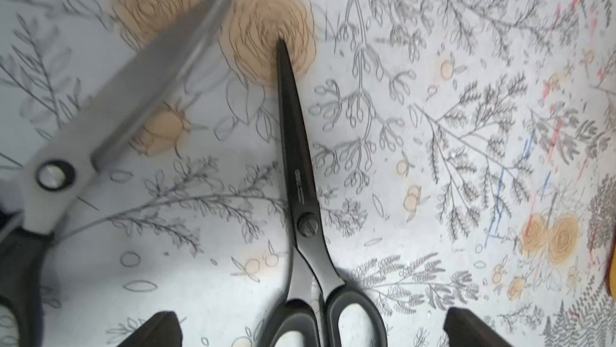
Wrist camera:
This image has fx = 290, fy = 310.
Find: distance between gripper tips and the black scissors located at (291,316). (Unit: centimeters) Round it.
4
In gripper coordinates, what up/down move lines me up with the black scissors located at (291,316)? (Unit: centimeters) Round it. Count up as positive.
-3
